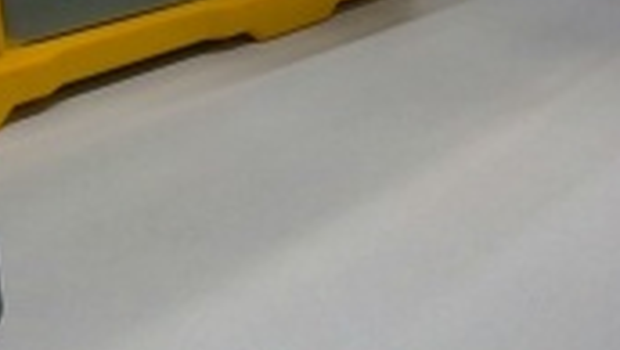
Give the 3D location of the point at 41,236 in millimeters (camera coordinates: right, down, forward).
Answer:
(-83, 19, 242)

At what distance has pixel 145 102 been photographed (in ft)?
1.057

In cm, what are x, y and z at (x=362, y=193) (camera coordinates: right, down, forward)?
(1.8, 0.6, 27.4)

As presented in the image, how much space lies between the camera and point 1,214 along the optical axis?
251mm

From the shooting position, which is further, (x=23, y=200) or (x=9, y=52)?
(x=9, y=52)

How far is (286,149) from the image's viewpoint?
0.976 ft

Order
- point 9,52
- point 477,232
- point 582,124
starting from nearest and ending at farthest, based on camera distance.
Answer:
1. point 477,232
2. point 9,52
3. point 582,124

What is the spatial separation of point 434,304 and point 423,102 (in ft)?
0.436

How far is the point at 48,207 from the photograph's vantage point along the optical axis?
256 mm

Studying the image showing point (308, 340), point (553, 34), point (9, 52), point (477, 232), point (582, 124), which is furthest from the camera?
point (553, 34)

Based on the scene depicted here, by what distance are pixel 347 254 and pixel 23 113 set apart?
0.149 metres

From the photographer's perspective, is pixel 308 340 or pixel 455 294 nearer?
pixel 308 340

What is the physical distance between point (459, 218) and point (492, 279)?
0.032 metres

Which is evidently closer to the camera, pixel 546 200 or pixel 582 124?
pixel 546 200

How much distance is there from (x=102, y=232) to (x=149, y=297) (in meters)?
0.036

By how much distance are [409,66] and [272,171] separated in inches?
4.61

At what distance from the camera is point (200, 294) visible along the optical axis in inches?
8.80

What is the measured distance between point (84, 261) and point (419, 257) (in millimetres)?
101

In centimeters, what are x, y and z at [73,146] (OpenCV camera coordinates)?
(-8.8, -1.1, 29.0)

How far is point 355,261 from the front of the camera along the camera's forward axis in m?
0.241

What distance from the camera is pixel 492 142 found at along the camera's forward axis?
0.310 metres

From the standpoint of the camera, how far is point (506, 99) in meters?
0.346

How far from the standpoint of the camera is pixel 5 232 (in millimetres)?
243
